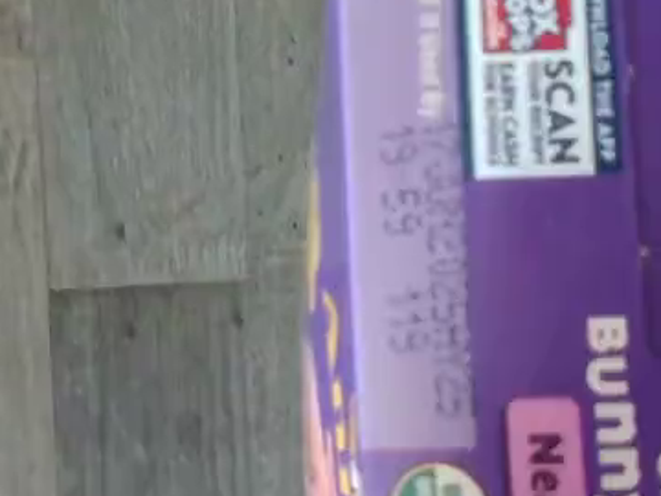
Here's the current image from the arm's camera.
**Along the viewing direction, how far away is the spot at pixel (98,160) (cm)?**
46.7 centimeters

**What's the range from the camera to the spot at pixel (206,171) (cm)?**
47.0 centimeters

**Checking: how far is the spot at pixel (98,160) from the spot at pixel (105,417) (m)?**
0.109 meters

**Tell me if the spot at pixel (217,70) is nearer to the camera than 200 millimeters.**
no

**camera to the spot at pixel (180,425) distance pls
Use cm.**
46.4 centimeters

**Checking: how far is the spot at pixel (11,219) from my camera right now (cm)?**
46.3 centimeters

